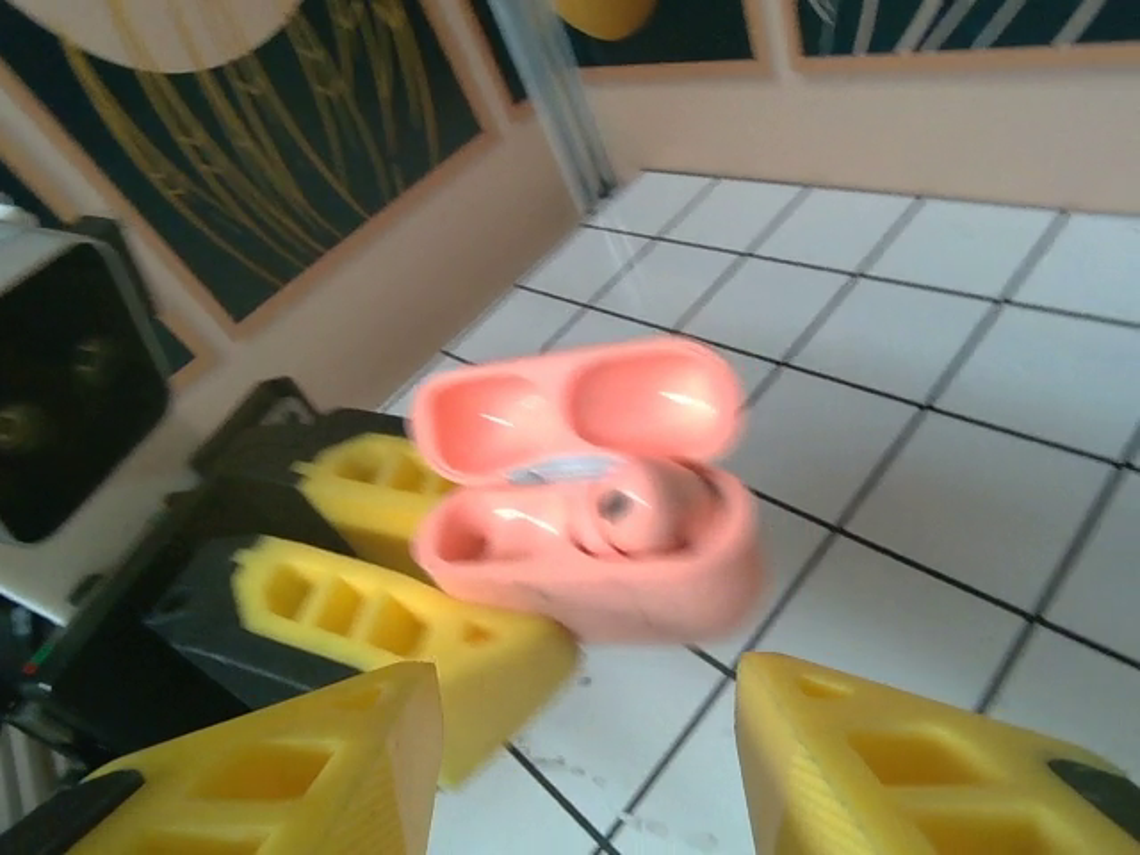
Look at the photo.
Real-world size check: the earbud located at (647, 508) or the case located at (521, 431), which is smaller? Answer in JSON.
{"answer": "earbud"}
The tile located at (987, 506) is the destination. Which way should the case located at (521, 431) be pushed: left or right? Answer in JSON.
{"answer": "right"}
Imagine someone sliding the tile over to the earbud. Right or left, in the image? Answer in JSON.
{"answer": "left"}
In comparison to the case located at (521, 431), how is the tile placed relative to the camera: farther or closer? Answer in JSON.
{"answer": "farther"}
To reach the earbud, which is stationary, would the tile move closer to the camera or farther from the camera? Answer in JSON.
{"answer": "closer"}
